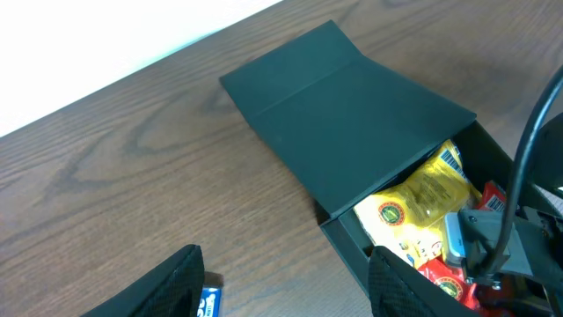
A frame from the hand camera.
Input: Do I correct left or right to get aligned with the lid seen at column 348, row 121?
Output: Right
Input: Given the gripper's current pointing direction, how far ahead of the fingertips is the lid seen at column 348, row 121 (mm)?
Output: 257 millimeters
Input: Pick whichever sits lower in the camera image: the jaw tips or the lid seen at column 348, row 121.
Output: The jaw tips
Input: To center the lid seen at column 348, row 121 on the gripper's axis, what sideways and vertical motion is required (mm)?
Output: Right: 78 millimeters, then down: 39 millimeters
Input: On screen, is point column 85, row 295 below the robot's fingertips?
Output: Yes
